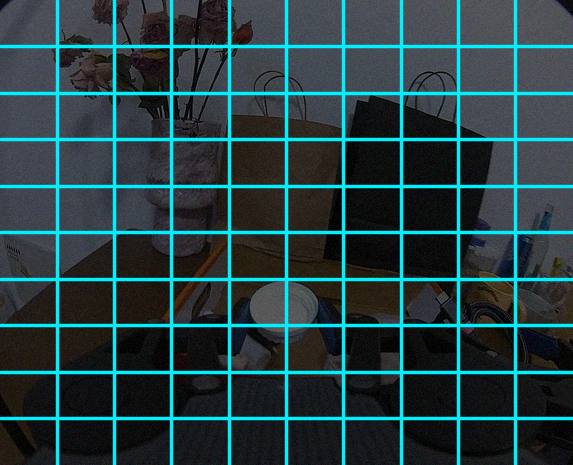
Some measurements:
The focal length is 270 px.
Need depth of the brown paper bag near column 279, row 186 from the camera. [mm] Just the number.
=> 452
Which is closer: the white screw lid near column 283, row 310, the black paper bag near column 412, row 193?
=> white screw lid
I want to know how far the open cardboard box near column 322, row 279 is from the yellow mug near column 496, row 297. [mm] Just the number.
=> 330
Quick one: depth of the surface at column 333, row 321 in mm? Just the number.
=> 112
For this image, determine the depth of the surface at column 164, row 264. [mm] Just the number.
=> 430
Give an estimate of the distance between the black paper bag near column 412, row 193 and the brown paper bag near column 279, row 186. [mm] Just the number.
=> 224
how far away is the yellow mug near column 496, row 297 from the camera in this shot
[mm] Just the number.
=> 363
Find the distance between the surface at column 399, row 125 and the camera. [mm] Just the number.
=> 368
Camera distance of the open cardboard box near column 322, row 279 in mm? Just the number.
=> 403
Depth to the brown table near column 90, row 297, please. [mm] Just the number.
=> 300
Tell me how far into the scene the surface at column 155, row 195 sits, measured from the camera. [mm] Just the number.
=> 404
